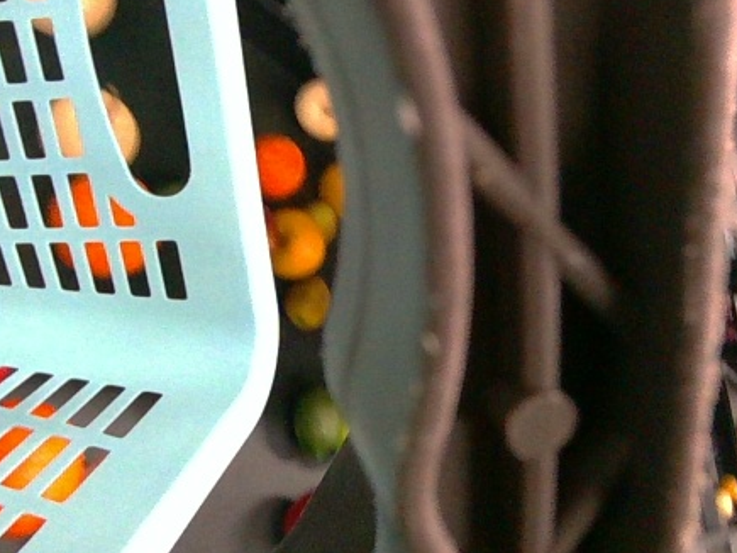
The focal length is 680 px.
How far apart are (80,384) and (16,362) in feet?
0.09

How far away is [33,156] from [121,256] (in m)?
0.05

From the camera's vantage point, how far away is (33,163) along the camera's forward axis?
0.811 ft

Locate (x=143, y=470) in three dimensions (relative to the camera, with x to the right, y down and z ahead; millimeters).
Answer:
(-72, 62, 221)

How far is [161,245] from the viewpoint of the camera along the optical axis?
0.851ft

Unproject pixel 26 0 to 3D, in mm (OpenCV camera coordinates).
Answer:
(-116, -93, 223)

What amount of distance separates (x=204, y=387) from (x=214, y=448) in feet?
0.09

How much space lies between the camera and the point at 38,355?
0.889ft

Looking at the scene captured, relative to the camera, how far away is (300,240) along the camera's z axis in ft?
2.59

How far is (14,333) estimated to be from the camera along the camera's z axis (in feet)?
0.91

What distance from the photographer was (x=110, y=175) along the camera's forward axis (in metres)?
0.24

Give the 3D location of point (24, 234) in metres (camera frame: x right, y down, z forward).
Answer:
(-0.134, -0.016, 0.262)

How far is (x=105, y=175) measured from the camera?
9.54 inches

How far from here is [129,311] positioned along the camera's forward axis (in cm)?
26.6

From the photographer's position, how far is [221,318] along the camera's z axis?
254 millimetres
